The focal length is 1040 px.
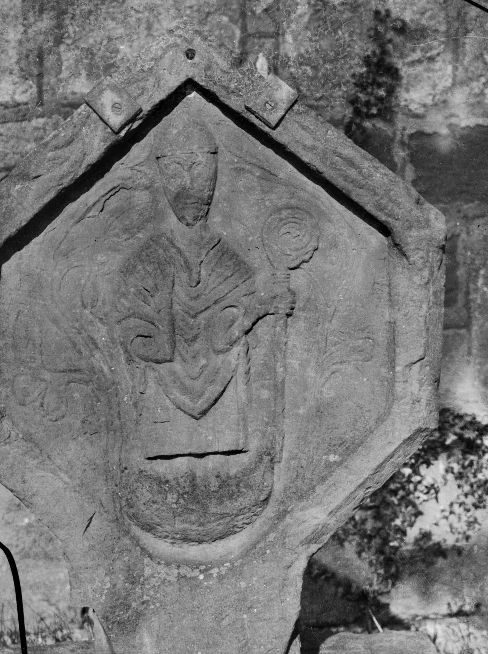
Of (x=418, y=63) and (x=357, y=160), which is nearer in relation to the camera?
(x=357, y=160)

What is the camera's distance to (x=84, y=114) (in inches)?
98.8

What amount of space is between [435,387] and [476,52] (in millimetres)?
1623

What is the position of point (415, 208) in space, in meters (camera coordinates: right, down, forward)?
(0.42, -0.29, 2.57)

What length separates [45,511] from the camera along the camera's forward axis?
2.62 m

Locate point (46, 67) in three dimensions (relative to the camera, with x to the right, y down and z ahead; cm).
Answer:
(-71, -93, 371)

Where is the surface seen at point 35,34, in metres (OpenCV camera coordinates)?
(-0.74, -1.05, 3.70)

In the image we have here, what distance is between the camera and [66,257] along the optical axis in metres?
2.64

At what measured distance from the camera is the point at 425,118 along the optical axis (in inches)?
148

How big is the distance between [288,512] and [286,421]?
0.24 metres

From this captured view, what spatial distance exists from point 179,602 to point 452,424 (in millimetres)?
1522

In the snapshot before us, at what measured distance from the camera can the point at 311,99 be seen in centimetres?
373

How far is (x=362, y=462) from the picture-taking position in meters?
2.67

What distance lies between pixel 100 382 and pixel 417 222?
0.90 meters

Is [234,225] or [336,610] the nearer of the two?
[234,225]

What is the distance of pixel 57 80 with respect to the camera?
3.71 meters

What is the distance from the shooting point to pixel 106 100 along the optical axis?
248 cm

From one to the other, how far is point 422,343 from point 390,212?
338mm

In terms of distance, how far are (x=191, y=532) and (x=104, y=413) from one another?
38cm

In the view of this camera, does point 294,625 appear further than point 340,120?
No

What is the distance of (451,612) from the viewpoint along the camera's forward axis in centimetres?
379
